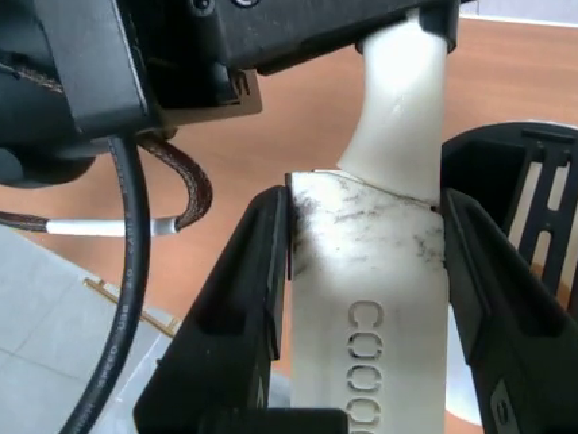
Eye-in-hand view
From the camera's viewpoint, is the point at (x=523, y=42) closer in than the wide scuffed blade at (x=366, y=323)? -> no
How distant is the point at (x=11, y=353) from the wide scuffed blade at (x=366, y=323)? Report lengths in cm. Roughly is fine. Say it as you would aloud. -> one hundred fifteen centimetres
What is the distance between the camera and the point at (x=11, y=353)? Report lengths in cm. Roughly is fine. Say it as you would aloud. -> one hundred four centimetres
Please tell me the depth of the point at (x=328, y=122) as seen from the camera. Report lengths in cm. Roughly is fine. Say it as you would aloud. -> sixty-four centimetres
How far is the point at (x=559, y=142) from where the picture was taken? Report lengths in cm. Roughly is fine. Say it as you would aloud. -> twenty-six centimetres
